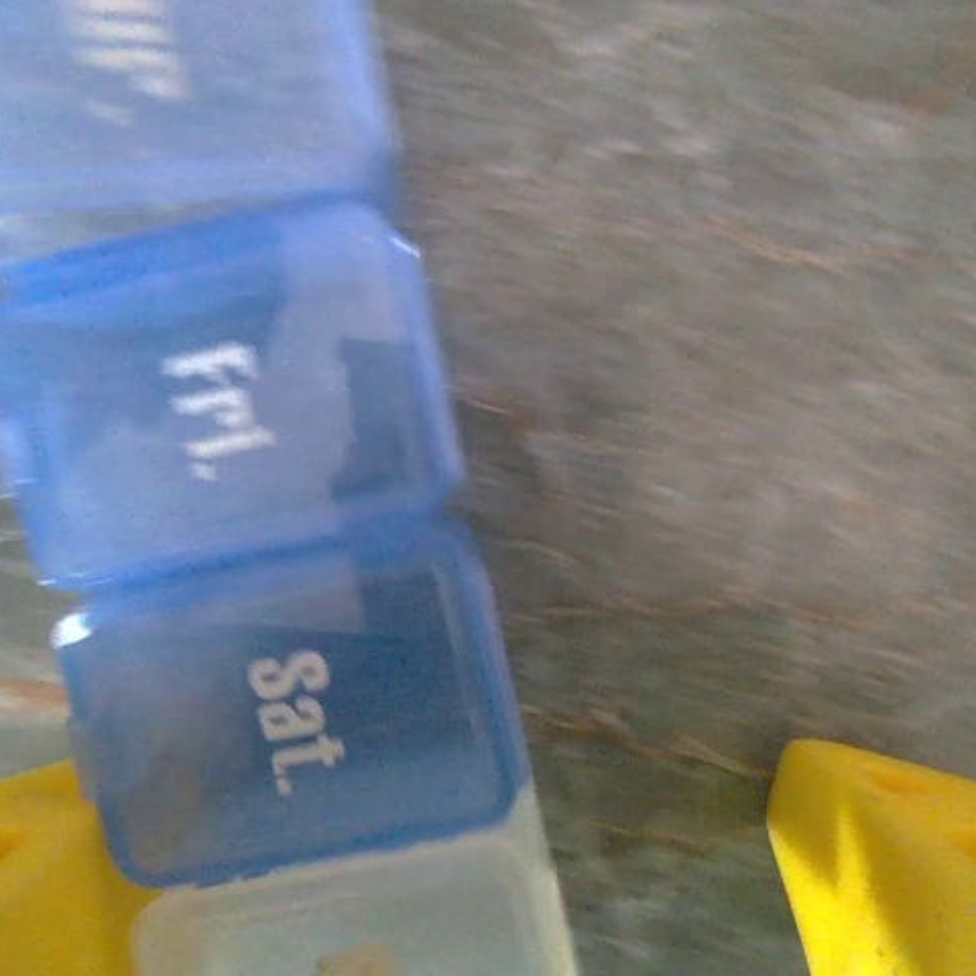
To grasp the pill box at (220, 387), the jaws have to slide left.
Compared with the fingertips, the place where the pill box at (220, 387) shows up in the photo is higher.
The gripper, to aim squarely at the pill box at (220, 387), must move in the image up.
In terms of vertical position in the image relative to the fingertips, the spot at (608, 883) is further down.
